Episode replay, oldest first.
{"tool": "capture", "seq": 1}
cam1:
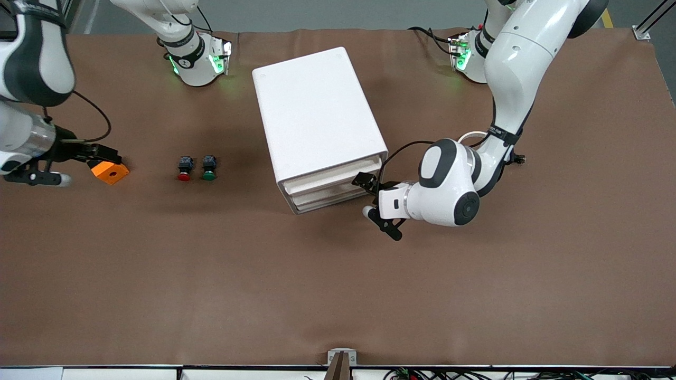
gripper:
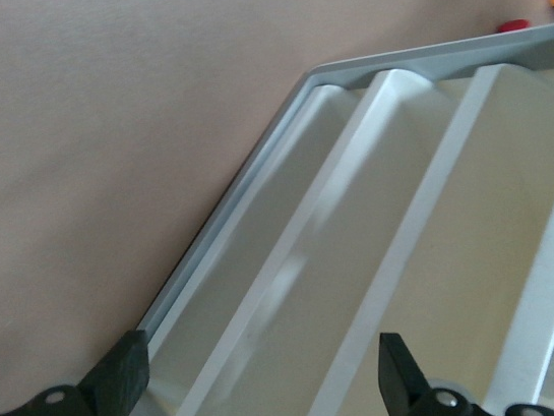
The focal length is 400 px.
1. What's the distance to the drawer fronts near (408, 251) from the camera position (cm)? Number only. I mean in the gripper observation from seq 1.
19
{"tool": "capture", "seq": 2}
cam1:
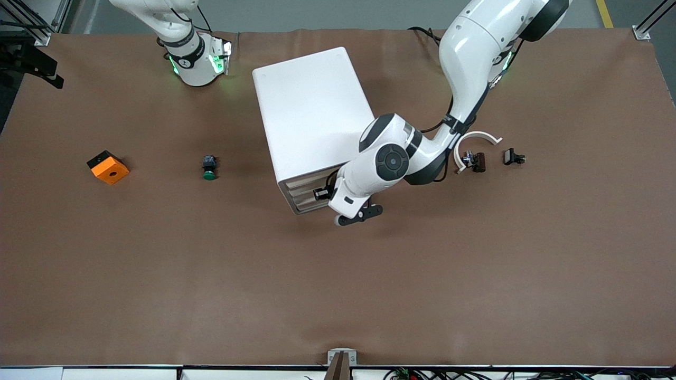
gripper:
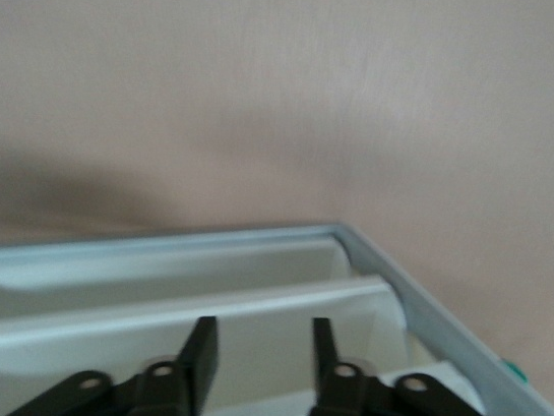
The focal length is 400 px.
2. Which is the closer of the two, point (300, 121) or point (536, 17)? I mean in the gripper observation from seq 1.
point (300, 121)
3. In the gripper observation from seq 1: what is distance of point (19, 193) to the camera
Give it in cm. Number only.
22
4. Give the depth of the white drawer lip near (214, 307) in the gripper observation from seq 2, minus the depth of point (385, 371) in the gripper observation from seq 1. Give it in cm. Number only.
7
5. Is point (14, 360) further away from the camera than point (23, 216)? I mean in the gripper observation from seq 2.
No
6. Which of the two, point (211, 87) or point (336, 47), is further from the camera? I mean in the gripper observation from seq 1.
point (336, 47)
